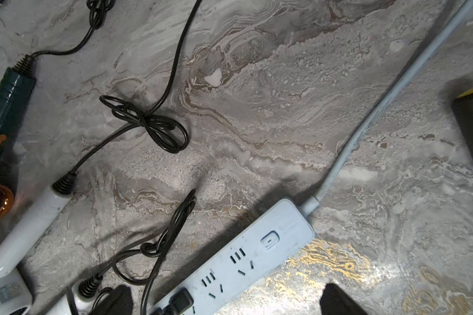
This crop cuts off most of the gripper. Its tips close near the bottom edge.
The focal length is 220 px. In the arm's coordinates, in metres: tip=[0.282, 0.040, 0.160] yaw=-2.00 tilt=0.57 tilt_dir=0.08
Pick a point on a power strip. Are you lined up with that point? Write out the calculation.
Power strip: pixel (279, 234)
Going straight down, the gripper lands at: (268, 232)
Gap right in the image ~ 0.010 m
Gap up in the image ~ -0.001 m
Image right, in the arm's axes = (cos(yaw), sin(yaw)) = (cos(-2.00), sin(-2.00)) = (-0.416, -0.909)
Image up, in the arm's axes = (-sin(yaw), cos(yaw)) = (0.909, -0.416)
Move = gap right * image right + gap up * image up = 0.010 * (-0.416, -0.909) + (-0.001) * (0.909, -0.416) = (-0.005, -0.009) m
Goal = tip + move = (0.282, 0.040) + (-0.005, -0.009) = (0.277, 0.031) m
Length of the move = sqrt((-0.005)**2 + (-0.009)**2) = 0.010 m
Lined up (within 0.02 m)? 0.010 < 0.02, so yes
